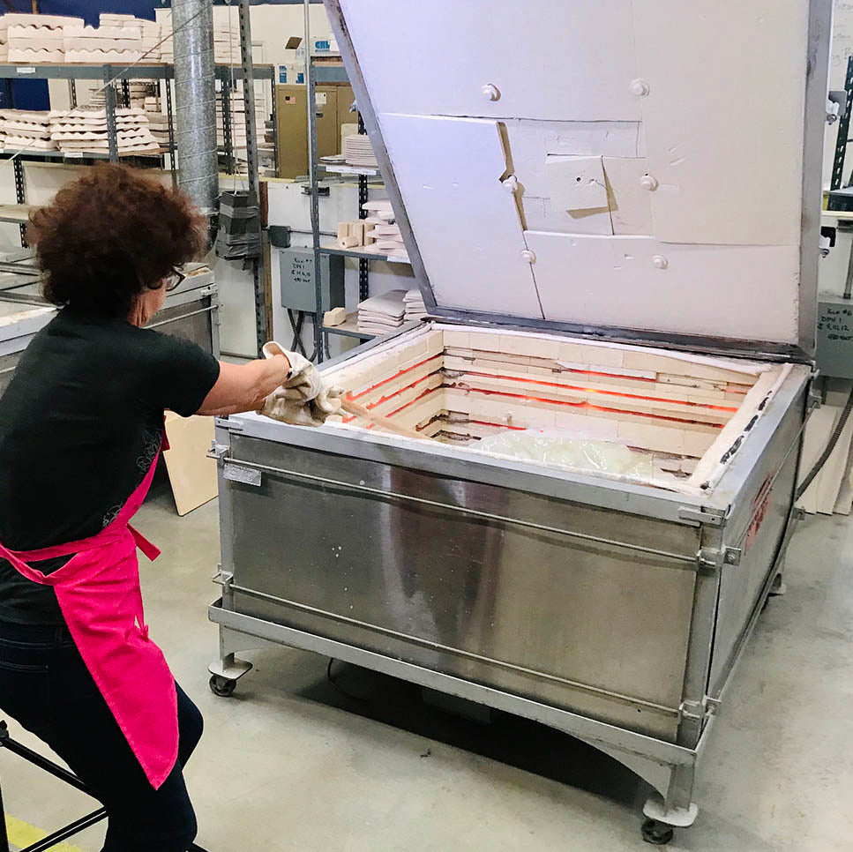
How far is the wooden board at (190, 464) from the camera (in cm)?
339.3
